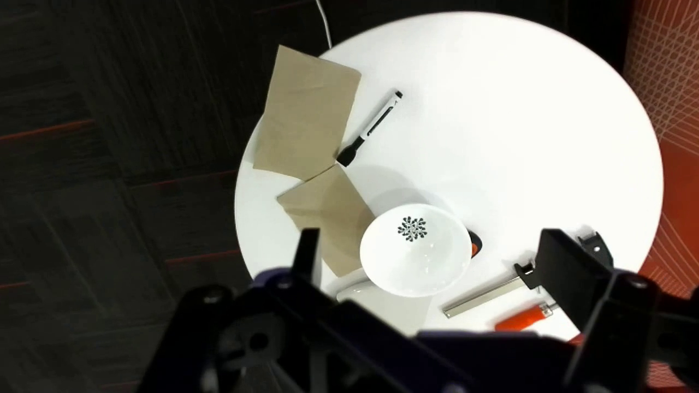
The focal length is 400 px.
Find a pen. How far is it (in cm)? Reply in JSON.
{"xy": [345, 156], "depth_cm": 52.1}
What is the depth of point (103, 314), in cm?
157.5
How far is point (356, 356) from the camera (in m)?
0.081
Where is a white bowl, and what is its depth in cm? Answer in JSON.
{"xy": [416, 239], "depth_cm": 59.0}
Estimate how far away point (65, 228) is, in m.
1.402
